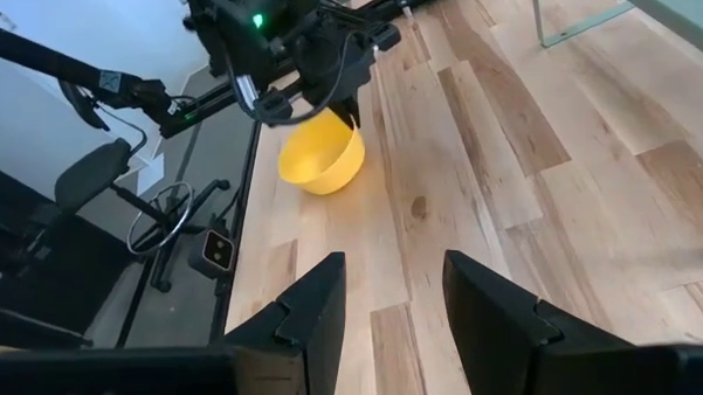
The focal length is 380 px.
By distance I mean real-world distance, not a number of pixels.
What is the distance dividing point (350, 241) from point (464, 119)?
0.199m

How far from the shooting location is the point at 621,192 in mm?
310

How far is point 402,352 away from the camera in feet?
1.043

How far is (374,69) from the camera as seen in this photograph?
2.020 ft

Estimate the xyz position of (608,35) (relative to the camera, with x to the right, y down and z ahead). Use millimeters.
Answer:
(293, -185, 422)

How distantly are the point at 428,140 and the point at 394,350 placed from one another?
0.249 m

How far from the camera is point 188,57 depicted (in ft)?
10.349

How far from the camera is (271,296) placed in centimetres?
42.8

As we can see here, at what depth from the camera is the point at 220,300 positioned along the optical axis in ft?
1.515

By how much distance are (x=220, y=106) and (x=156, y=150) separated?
2468 mm

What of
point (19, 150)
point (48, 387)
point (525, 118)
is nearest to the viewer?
point (48, 387)

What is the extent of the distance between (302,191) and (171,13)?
124.21 inches

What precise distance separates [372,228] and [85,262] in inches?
88.41

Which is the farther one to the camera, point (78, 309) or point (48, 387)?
point (78, 309)

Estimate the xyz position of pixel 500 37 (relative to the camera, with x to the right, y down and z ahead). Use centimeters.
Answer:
(20.3, -21.8, 51.3)

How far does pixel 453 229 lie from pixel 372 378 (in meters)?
0.155

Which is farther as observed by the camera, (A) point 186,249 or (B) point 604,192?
(A) point 186,249

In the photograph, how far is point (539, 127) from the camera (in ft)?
1.279

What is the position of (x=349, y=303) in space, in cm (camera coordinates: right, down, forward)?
(-0.2, 10.5, 37.3)

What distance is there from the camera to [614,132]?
1.132 feet

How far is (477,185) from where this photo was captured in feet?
1.264

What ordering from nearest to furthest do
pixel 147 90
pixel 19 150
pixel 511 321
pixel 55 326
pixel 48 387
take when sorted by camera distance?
pixel 48 387 < pixel 511 321 < pixel 147 90 < pixel 55 326 < pixel 19 150
